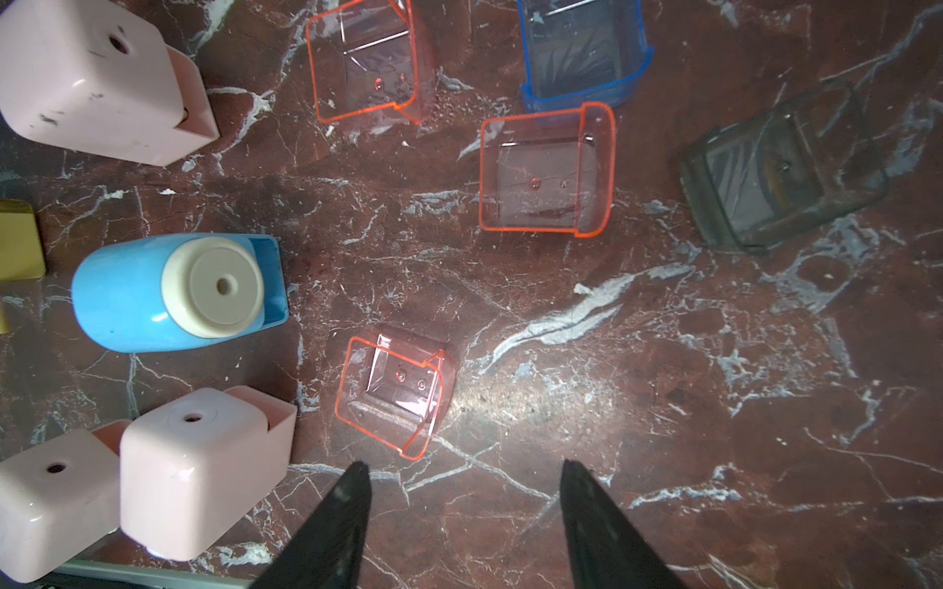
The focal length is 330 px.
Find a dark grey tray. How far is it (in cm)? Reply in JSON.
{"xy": [780, 169], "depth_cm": 16.0}
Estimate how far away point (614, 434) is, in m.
0.193
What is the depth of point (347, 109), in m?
0.208
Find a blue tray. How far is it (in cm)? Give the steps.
Location: (581, 50)
Endpoints: (524, 56), (652, 50)
Size in pixels = sqrt((652 - 524)^2 + (56 - 50)^2) = 128 px
Physical size ≈ 6.4 cm
Depth = focal length * physical size / size in pixels = 330 * 6.4 / 128 = 16.5 cm
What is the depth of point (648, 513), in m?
0.194
